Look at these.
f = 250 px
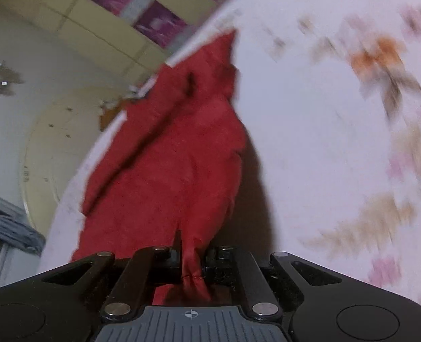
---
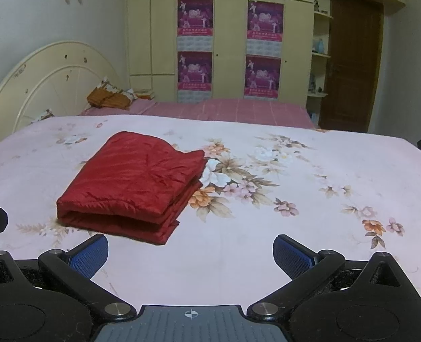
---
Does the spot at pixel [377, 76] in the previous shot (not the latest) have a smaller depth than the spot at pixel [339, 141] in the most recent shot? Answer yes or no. Yes
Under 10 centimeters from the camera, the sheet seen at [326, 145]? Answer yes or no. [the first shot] No
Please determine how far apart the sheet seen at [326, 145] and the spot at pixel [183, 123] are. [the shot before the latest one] 23.4 centimeters
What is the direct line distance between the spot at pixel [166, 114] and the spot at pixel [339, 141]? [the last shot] 140.2 centimeters
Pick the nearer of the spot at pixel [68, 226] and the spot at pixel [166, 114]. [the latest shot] The spot at pixel [68, 226]
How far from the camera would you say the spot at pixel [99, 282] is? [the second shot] 29.0 centimeters
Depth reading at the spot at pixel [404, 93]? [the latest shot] 223.2 centimeters
